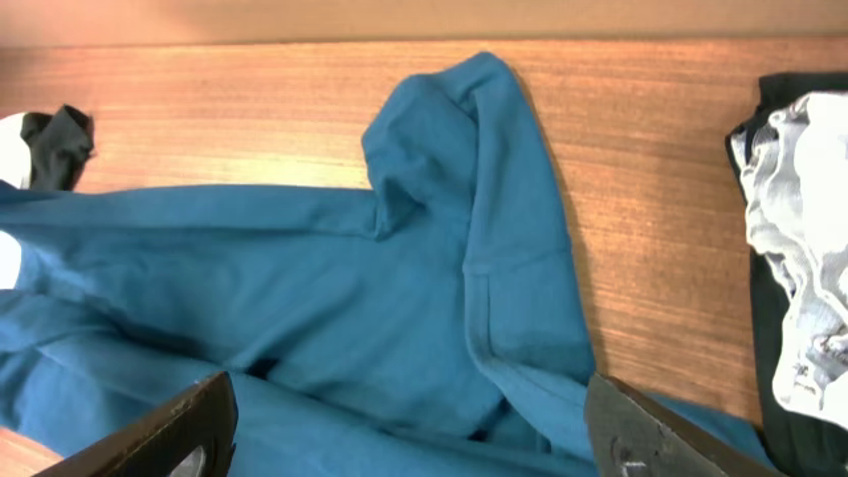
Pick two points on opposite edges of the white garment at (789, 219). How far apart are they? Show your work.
Actual size ≈ 15.7 cm
Edges: (789, 106), (789, 410)
Apparent size = 410 - 106 = 304 px
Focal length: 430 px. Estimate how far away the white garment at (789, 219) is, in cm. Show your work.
Depth = focal length · actual size / apparent size = 430 · 15.7 / 304 = 22.2 cm
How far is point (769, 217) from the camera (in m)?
0.23
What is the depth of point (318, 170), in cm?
40.5
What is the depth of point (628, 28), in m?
0.34
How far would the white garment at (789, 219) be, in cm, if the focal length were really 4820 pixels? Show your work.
Depth = focal length · actual size / apparent size = 4820 · 15.7 / 304 = 248.9 cm
